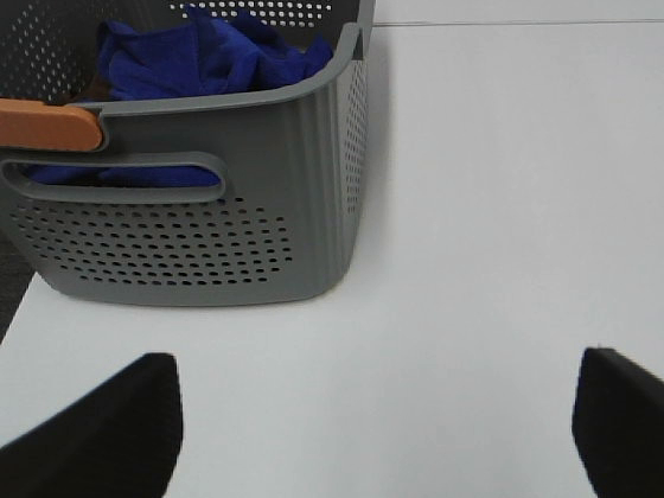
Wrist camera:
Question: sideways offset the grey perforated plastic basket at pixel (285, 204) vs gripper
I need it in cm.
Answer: Left 5.1 centimetres

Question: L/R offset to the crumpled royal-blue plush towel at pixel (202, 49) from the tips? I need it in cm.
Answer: Left 12.6 centimetres

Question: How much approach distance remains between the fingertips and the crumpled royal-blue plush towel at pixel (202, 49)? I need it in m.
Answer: 0.363 metres

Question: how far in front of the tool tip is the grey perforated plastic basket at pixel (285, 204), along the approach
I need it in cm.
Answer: 22.8 centimetres

